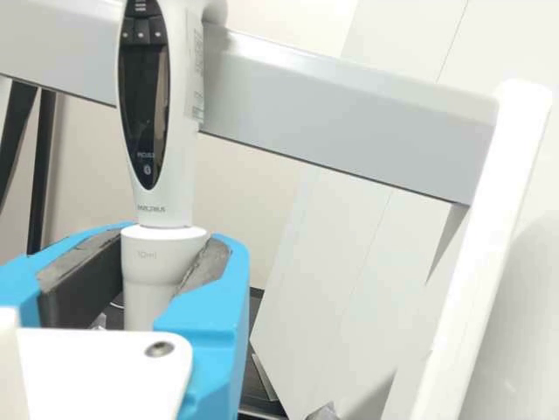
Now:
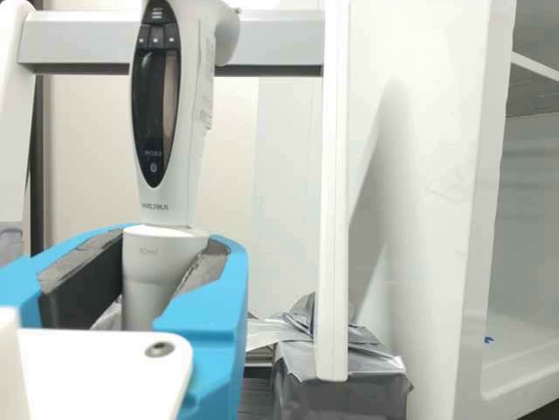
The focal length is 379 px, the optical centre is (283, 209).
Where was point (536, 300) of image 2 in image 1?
out of view
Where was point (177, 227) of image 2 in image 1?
moved
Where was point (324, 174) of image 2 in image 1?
[427, 392]
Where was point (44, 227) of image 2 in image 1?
[58, 142]
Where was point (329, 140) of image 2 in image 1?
[451, 340]
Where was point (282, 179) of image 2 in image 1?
[335, 227]
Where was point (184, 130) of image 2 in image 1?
moved
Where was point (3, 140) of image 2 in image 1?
out of view
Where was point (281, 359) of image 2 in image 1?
out of view
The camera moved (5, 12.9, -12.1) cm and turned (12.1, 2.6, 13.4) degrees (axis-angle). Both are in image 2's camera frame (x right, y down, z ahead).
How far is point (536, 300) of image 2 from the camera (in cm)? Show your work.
In image 1: out of view, so can't triangulate
Depth by eye ≈ 51.5 cm
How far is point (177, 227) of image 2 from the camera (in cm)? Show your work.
In image 1: it moved, so can't triangulate
Depth by eye ≈ 12.4 cm
